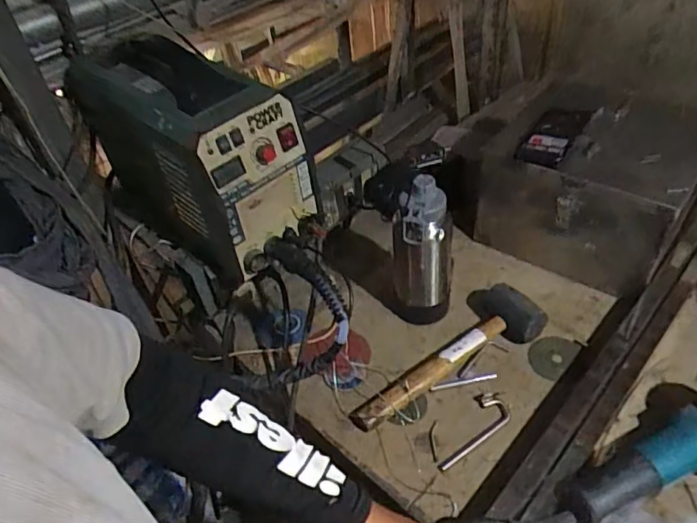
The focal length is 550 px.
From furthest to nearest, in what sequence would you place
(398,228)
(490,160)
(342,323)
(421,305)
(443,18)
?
1. (443,18)
2. (490,160)
3. (421,305)
4. (398,228)
5. (342,323)

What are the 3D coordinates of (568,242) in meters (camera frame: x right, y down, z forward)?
(0.382, -0.033, 0.950)

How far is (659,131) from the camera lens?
864 millimetres

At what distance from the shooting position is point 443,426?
789mm

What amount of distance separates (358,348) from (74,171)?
1.747ft

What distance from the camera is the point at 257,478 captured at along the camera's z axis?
47.2 cm

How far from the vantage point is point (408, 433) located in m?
0.783

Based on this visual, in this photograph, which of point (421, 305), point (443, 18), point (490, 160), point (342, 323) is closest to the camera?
point (342, 323)

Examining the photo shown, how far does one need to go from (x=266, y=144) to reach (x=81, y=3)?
1.116 ft

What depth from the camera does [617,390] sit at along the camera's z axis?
776 mm

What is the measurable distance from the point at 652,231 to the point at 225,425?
74.2cm

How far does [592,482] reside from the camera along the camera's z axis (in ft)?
2.164

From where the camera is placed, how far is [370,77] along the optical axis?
1923 millimetres

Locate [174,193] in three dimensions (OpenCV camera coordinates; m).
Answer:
(-0.235, -0.092, 0.739)

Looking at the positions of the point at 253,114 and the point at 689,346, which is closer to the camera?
the point at 253,114

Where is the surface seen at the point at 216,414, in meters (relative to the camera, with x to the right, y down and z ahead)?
(-0.111, 0.128, 0.457)

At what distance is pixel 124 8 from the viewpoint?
723mm

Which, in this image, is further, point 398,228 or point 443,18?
point 443,18

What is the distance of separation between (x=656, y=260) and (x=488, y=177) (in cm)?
31.7

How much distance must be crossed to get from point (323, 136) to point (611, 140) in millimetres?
904

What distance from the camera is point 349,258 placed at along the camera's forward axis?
1068mm

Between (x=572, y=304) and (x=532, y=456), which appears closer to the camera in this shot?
(x=532, y=456)

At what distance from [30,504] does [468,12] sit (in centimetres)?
250.0
